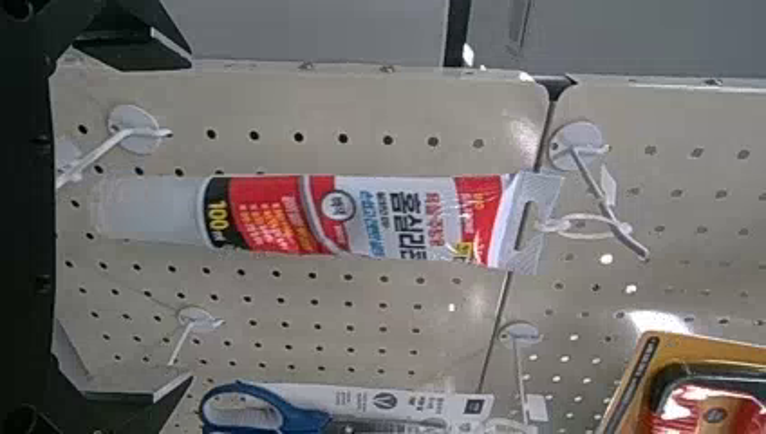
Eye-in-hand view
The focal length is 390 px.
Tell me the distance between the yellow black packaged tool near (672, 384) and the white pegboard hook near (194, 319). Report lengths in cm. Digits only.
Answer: 36.7
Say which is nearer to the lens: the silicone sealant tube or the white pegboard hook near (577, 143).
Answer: silicone sealant tube
